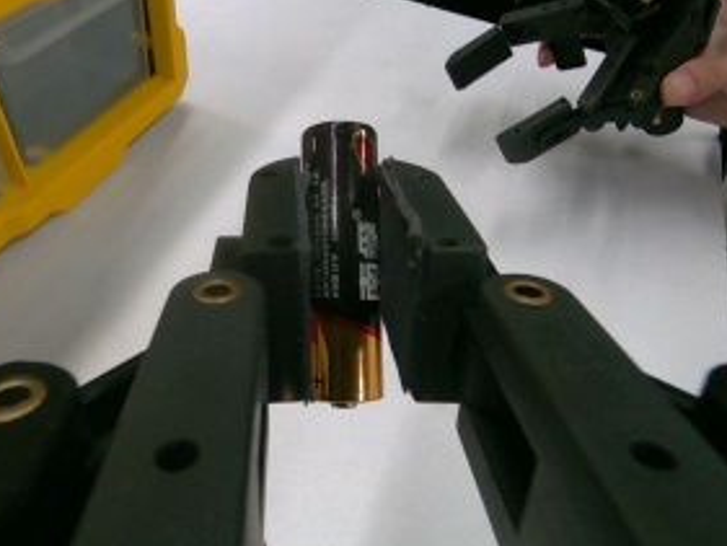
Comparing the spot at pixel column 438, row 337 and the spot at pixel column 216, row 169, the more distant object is the spot at pixel column 216, row 169.
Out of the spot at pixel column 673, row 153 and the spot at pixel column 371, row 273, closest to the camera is the spot at pixel column 371, row 273.
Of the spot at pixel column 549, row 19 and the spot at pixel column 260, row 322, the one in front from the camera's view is the spot at pixel column 260, row 322.
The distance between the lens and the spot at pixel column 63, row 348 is 244 mm.
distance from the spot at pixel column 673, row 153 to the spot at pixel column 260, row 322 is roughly 426 mm
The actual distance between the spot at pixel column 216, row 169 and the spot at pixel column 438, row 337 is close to 275 mm.
